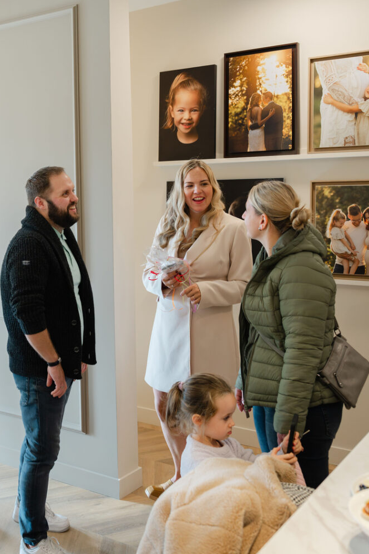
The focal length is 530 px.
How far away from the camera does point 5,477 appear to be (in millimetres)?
3059

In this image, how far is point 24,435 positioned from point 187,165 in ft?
6.18

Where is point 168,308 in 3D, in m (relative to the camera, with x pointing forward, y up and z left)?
(2.56, -0.16, 0.08)

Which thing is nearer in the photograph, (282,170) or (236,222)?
(236,222)

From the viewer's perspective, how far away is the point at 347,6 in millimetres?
2993

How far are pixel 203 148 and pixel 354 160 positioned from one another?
101cm

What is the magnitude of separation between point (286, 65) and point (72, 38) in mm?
1278

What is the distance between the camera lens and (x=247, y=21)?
3330mm

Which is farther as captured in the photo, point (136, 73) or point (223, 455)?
point (136, 73)

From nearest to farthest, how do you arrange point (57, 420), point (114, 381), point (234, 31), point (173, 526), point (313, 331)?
point (173, 526), point (313, 331), point (57, 420), point (114, 381), point (234, 31)

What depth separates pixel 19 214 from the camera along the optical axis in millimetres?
3046

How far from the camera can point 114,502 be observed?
2787 millimetres

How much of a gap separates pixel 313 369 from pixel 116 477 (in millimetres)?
1636

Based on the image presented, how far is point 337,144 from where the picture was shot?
3.07m

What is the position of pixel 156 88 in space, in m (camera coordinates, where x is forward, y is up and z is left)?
(3.74, 1.34, 0.20)

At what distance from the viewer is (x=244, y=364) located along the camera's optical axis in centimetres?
189

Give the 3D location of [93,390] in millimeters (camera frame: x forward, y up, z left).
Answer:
(2859, -621, 496)

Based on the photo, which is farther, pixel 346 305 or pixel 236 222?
pixel 346 305

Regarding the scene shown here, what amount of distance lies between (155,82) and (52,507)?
111 inches

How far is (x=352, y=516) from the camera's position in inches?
37.2

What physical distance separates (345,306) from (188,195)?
1273 mm

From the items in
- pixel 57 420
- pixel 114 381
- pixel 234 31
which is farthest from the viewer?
pixel 234 31

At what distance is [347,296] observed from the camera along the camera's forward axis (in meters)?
3.12
